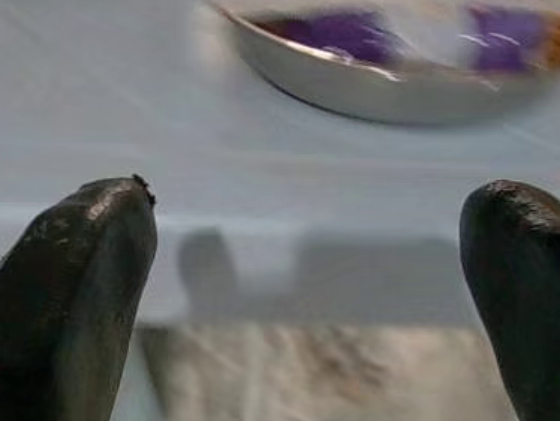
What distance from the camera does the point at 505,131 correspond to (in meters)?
0.249

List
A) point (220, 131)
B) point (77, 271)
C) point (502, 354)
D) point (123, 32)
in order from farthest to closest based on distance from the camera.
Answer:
point (123, 32), point (220, 131), point (502, 354), point (77, 271)

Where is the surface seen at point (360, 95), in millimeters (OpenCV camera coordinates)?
(29, -43, 222)

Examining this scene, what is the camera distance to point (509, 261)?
3.35 inches

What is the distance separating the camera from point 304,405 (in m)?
0.985

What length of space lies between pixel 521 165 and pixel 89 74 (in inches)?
7.17

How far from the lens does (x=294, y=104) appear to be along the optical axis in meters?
0.254

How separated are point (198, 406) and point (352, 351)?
28.8cm

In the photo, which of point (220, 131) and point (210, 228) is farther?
point (220, 131)

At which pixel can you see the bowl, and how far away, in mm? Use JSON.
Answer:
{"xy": [415, 44], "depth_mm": 232}

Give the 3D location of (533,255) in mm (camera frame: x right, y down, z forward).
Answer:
(32, 6, 78)

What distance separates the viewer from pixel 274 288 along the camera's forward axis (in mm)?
190

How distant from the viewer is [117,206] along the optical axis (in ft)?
0.287

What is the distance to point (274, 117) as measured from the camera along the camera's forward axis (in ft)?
0.801

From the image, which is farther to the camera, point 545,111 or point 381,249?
point 545,111

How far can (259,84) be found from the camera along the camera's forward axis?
0.266 metres

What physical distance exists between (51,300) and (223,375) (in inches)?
38.53
